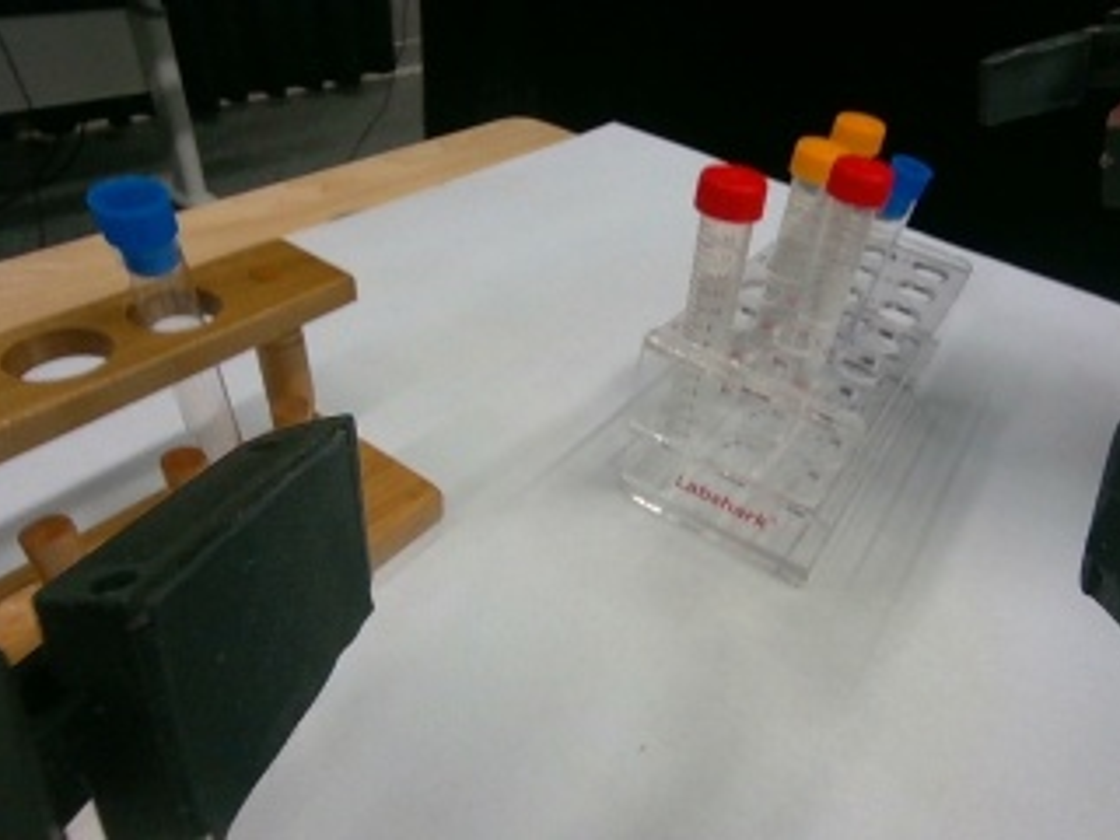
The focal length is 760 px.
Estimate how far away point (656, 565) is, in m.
0.272
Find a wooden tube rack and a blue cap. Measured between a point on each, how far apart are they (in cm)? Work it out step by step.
Wooden tube rack: at (271, 288), depth ≈ 21.8 cm
Blue cap: at (131, 204), depth ≈ 17.4 cm
Gap across the image ≈ 1.5 cm
Depth gap = 21.8 − 17.4 = 4.4 cm
Total distance = √(gap across the image² + depth gap²) = √(1.5² + 4.4²) = 4.6 cm
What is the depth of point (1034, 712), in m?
0.246
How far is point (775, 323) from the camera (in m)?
0.278
